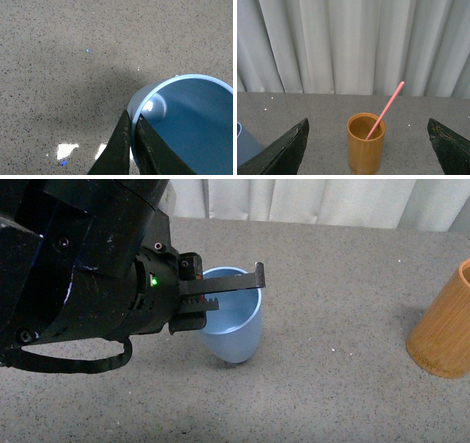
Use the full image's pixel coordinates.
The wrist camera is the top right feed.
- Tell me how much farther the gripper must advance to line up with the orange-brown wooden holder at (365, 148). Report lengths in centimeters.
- ~11.2 centimeters
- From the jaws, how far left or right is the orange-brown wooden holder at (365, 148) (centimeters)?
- 1.5 centimeters right
